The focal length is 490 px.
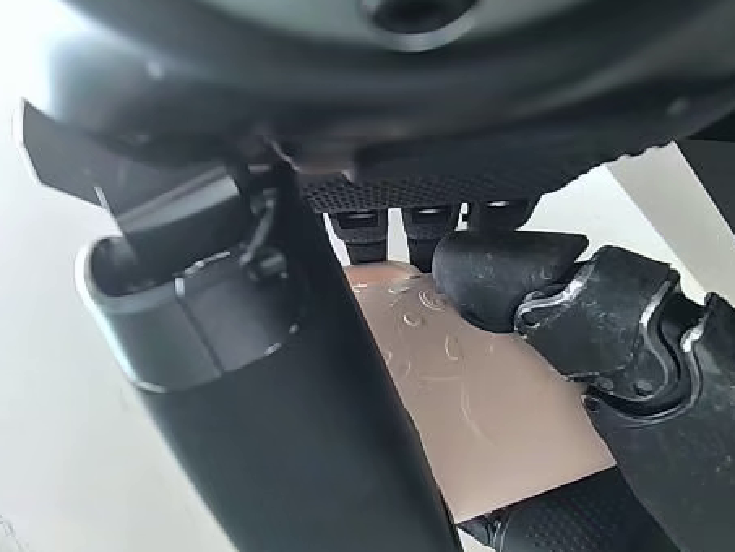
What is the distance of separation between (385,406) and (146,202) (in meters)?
0.049

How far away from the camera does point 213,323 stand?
65mm

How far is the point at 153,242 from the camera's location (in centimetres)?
6.4

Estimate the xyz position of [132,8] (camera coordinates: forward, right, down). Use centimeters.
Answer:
(4.5, -2.0, -2.3)

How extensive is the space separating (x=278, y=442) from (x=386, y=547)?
0.104ft

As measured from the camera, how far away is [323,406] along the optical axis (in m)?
0.073

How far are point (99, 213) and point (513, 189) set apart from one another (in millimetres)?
746

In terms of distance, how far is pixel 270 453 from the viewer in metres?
0.072

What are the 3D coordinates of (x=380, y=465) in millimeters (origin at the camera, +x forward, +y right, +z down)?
(80, 2, 33)

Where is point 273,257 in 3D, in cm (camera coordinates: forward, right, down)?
(6.6, -1.3, -0.2)

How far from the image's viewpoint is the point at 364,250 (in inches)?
5.27

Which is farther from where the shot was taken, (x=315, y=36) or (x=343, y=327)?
(x=343, y=327)

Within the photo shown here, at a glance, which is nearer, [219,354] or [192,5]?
[192,5]

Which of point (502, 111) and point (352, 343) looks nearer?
point (502, 111)

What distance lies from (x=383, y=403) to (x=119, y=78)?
0.193 feet

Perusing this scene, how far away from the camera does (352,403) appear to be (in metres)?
0.077

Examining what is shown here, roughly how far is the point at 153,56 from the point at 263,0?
11 mm

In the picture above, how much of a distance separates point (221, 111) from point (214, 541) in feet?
3.335

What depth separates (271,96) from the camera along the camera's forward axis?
0.051 metres

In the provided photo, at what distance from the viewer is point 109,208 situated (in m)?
0.063

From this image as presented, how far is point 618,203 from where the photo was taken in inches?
13.42
